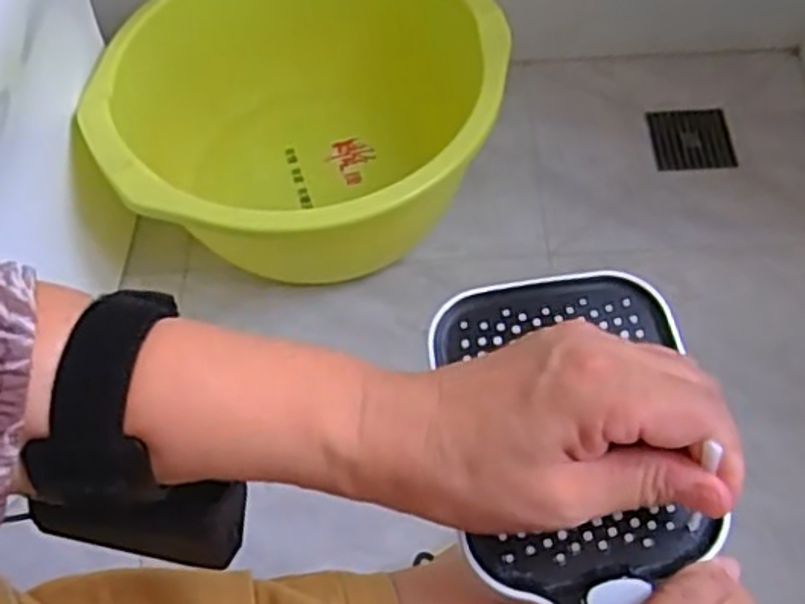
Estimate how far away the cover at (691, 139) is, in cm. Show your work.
Edge pixels: (650, 139), (731, 139)
Physical size ~ 10.0 cm
Apparent size = 731 - 650 = 81 px
Focal length ~ 850 px
Distance = focal length * physical size / apparent size = 850 * 10.0 / 81 = 104.9 cm
